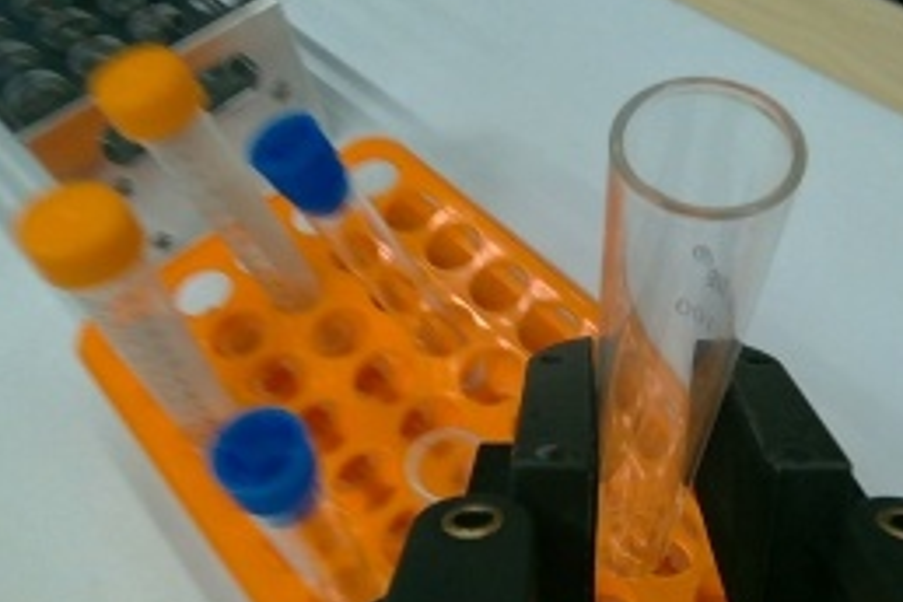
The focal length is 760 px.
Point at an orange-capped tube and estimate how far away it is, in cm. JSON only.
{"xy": [145, 89], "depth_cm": 16.7}
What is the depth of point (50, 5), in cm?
28.3
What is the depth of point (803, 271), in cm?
29.2
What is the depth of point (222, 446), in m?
0.126
